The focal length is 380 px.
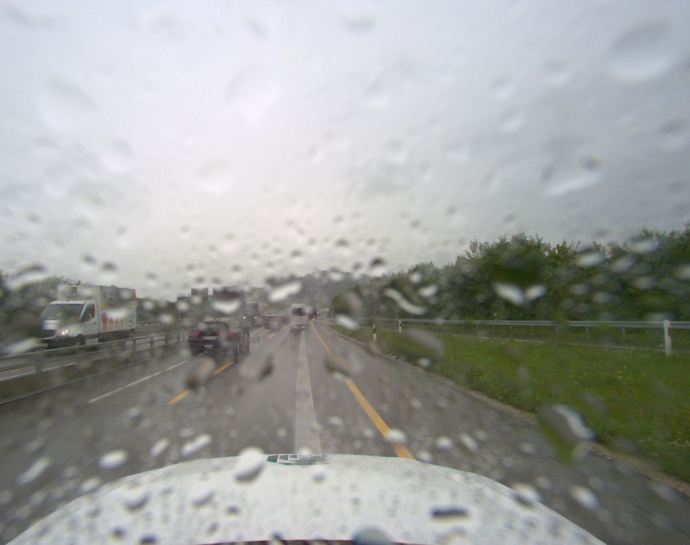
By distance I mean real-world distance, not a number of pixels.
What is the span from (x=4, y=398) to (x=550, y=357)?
44.9ft

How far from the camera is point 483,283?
37.6 m

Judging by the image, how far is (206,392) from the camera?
11.8 m

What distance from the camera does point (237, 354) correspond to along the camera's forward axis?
40.2ft

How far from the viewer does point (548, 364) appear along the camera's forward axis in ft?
35.6

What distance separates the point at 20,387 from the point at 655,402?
1079 centimetres

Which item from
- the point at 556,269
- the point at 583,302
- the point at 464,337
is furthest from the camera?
the point at 556,269

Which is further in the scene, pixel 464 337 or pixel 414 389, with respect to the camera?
pixel 464 337

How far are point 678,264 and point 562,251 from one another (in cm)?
739

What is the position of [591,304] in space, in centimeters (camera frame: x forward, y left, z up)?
(2680, -1569, -224)

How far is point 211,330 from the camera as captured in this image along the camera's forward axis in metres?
12.2

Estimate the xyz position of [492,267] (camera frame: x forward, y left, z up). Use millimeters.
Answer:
(36572, -12978, 274)

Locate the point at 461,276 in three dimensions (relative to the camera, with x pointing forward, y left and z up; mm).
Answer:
(40703, -11606, -541)

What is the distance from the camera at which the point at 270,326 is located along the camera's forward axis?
41.0 metres

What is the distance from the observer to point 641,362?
10.6 m

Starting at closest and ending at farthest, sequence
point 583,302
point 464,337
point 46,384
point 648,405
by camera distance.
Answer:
point 648,405, point 46,384, point 464,337, point 583,302

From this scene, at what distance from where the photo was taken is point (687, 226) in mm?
23021

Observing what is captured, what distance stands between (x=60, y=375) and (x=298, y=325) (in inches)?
1167

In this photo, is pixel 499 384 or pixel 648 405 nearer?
pixel 648 405

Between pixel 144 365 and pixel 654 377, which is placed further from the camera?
pixel 144 365

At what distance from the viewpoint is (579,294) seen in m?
27.9

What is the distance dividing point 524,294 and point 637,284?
1028cm

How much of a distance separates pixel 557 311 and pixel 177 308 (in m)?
26.8
